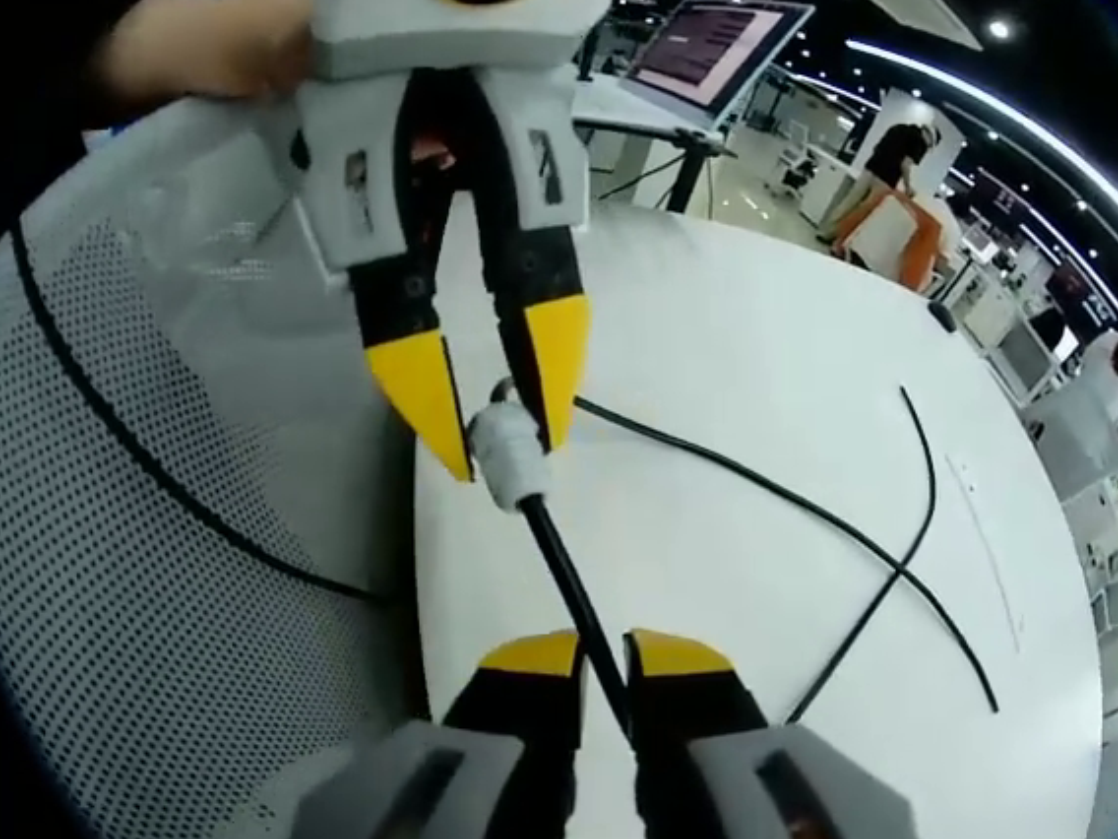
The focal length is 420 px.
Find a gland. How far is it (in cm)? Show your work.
Position in the image: (504, 448)
Edges: (475, 464), (536, 432)
Span in pixels = sqrt((536 - 475)^2 + (464 - 432)^2) = 69 px
Actual span: about 2.1 cm
Distance = focal length * actual span / span in pixels = 420 * 2.1 / 69 = 12.8 cm
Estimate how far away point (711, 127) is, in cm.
38.0
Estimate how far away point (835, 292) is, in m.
0.569
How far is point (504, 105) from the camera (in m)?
0.085
